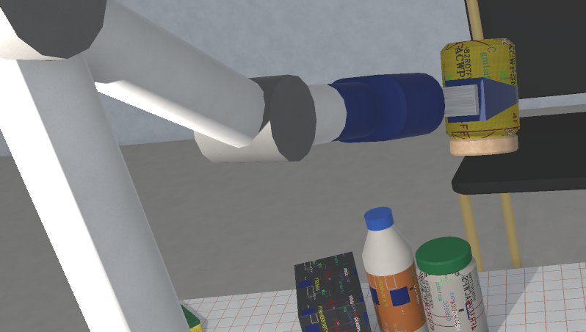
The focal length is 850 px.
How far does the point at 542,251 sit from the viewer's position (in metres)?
2.535

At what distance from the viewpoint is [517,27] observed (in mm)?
2198

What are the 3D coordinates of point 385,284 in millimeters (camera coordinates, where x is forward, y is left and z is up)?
(905, -99, -127)

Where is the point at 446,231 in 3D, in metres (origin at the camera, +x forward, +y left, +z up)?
(2.801, -0.506, -0.217)

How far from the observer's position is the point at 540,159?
2.030 metres

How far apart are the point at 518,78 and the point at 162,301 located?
201.6 centimetres

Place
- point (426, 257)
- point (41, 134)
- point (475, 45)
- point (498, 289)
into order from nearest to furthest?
point (41, 134) < point (475, 45) < point (426, 257) < point (498, 289)

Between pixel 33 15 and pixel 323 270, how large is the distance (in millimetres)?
707

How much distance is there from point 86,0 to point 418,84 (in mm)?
343

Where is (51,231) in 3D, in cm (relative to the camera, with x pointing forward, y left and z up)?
(35.2, 10.0, -2.7)

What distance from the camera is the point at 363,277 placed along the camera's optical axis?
2657 mm

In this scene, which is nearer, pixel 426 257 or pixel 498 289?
pixel 426 257

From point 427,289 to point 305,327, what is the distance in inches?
5.37

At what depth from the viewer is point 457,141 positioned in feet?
2.484

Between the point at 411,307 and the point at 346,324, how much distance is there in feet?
0.247

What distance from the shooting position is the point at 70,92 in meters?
0.330

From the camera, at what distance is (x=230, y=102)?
460 millimetres

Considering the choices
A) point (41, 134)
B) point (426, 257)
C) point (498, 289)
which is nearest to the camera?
point (41, 134)

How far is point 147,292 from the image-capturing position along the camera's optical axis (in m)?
0.365

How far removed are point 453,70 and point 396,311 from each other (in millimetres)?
296

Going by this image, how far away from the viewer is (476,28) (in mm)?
2228
